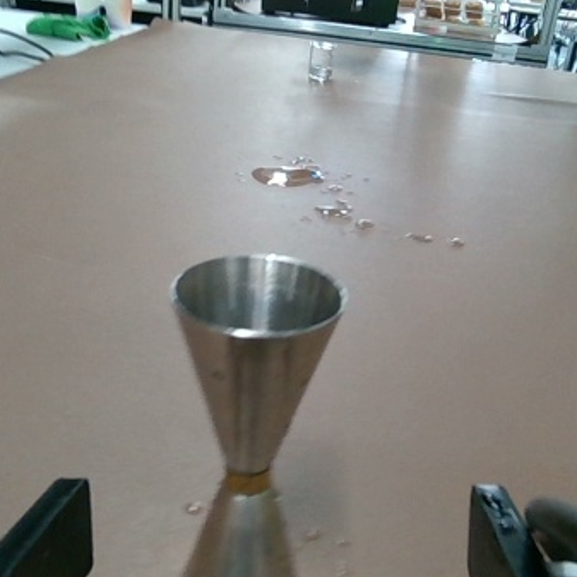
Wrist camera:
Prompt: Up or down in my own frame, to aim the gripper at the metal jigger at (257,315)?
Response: up

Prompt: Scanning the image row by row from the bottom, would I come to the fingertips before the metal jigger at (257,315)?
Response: yes

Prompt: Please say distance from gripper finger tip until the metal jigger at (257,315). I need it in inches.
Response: 2.4

